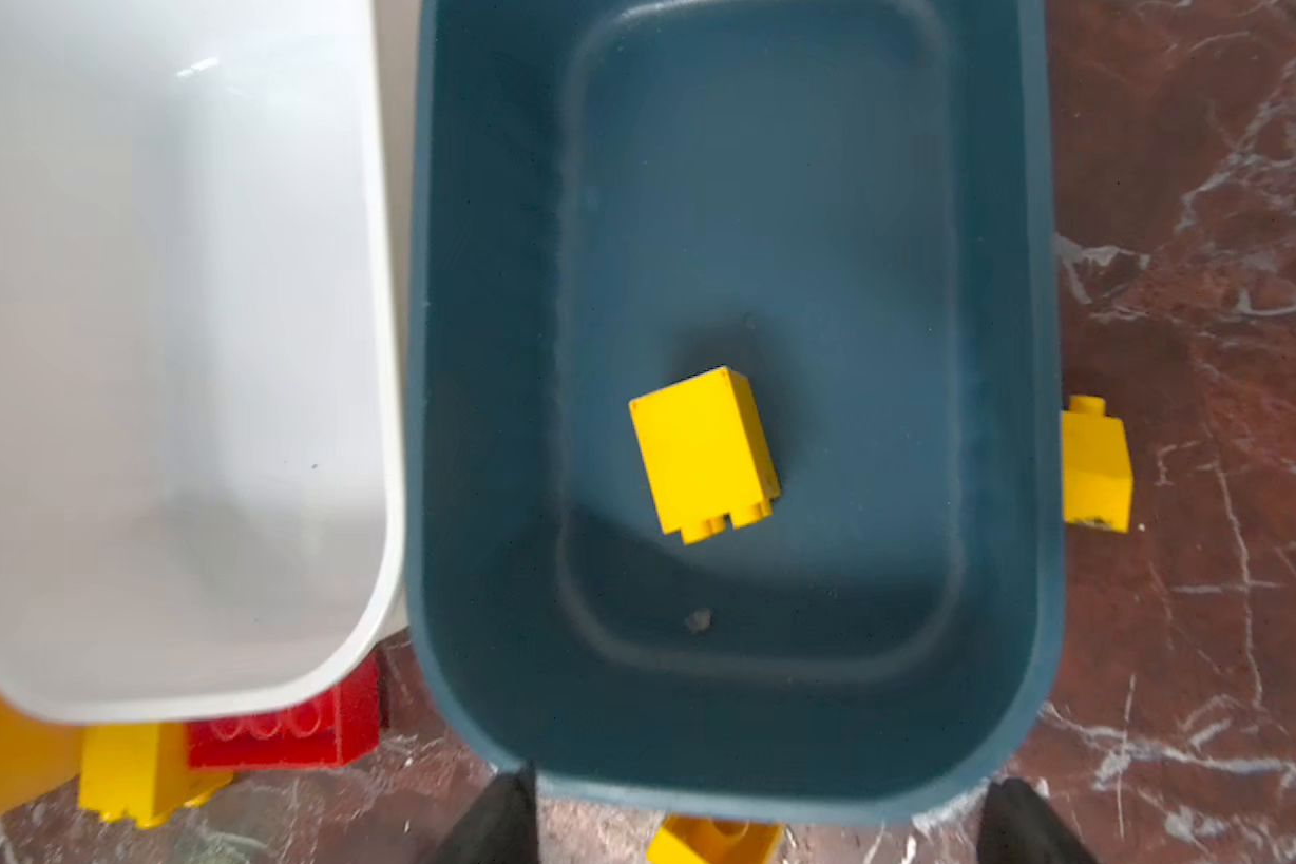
Would a 7 cm slot accommodate the yellow lego at column 700, row 434 widthwise?
Answer:
yes
The red lego at column 326, row 732 or the yellow lego at column 700, row 434: which one is nearer the camera?
Answer:
yellow lego
From the camera, how far is the yellow brick at column 1093, row 438, in cm? Leave out the unit.
Answer:
19.9
